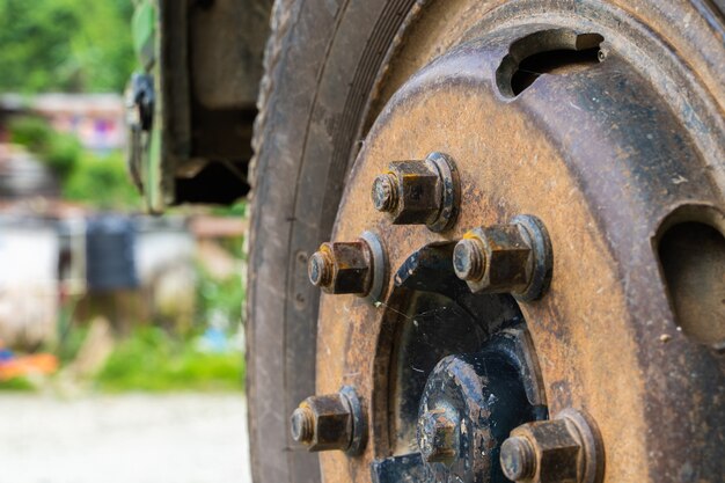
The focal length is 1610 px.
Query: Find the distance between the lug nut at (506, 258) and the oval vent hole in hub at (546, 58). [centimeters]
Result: Around 16.0 cm.
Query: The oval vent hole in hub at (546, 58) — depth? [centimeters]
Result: Close to 94.3 cm.
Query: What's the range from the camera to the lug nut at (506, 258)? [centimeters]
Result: Looks like 83.6 cm.
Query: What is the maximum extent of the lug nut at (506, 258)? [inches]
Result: I'd put the lug nut at (506, 258) at 2.0 in.
